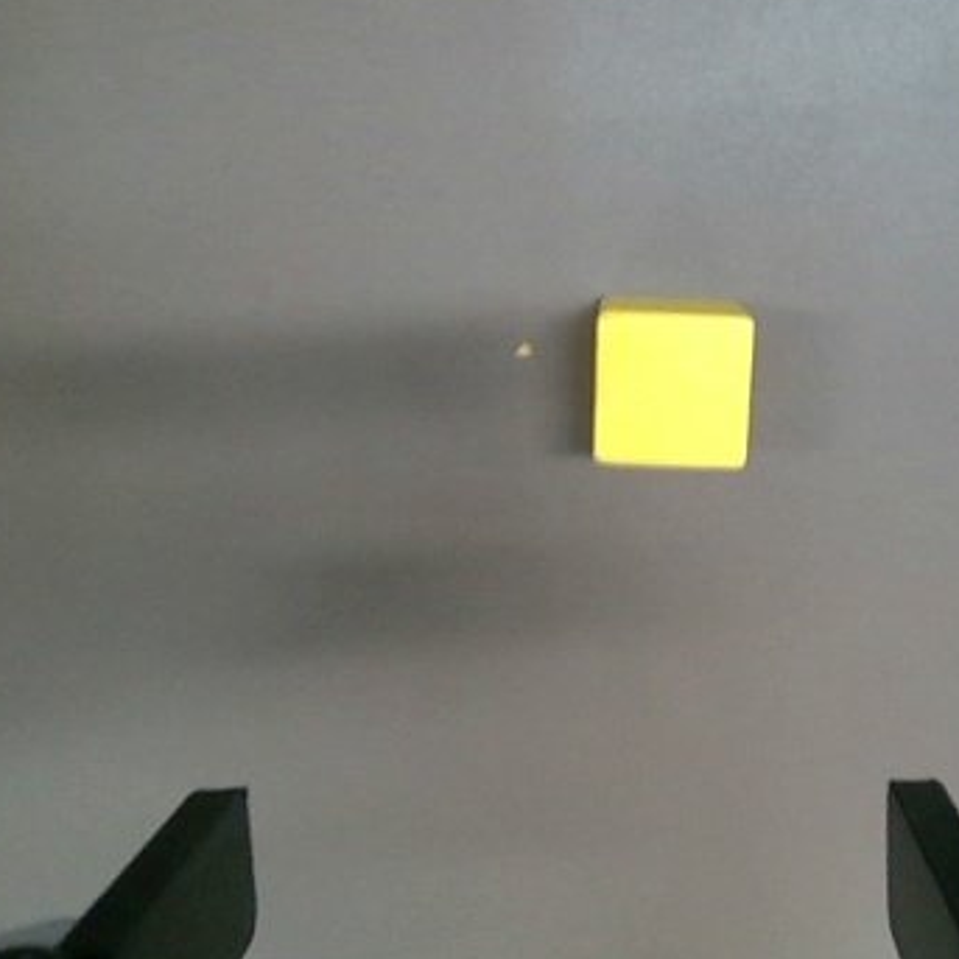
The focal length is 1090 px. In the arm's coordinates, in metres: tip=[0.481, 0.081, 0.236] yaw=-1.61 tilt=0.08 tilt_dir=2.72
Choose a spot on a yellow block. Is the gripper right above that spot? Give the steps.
Yellow block: pixel (675, 356)
Going straight down, the gripper lands at: (625, 449)
Gap right in the picture ~ 0.017 m
Gap up in the picture ~ 0.041 m
Picture right, in the arm's axes = (cos(yaw), sin(yaw)) = (cos(-1.61), sin(-1.61)) = (-0.039, -0.999)
Picture up, in the arm's axes = (-sin(yaw), cos(yaw)) = (0.999, -0.039)
Move = gap right * picture right + gap up * picture up = 0.017 * (-0.039, -0.999) + 0.041 * (0.999, -0.039) = (0.040, -0.019) m
New position = tip + move = (0.481, 0.081) + (0.040, -0.019) = (0.521, 0.062) m
Distance to move = sqrt(0.040**2 + (-0.019)**2) = 0.044 m
Lined up (within 0.02 m)? 0.044 >= 0.02, so no
